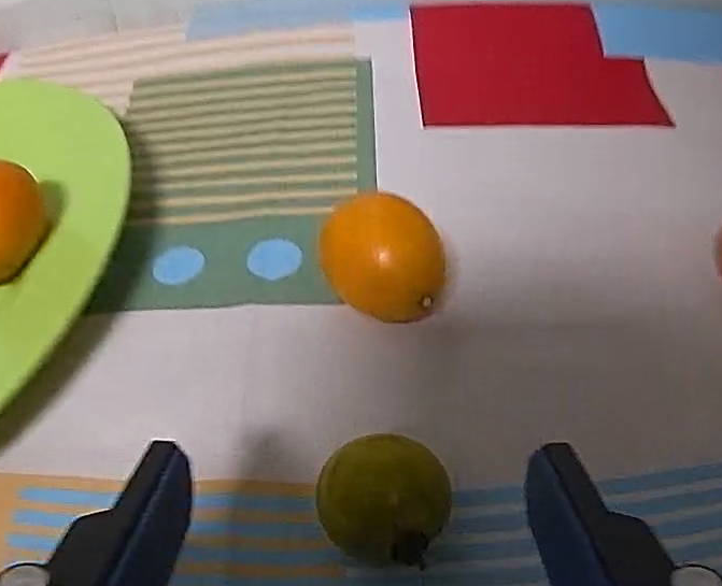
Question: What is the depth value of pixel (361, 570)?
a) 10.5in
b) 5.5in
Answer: b

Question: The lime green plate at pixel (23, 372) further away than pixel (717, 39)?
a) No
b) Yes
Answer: a

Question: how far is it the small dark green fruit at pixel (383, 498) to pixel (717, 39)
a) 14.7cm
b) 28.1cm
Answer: b

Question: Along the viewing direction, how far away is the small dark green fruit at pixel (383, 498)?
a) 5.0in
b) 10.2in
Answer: a

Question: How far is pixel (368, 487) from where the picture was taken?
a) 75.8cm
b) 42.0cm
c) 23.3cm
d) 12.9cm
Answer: d

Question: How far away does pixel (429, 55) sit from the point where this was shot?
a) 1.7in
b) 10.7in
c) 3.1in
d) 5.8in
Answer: b

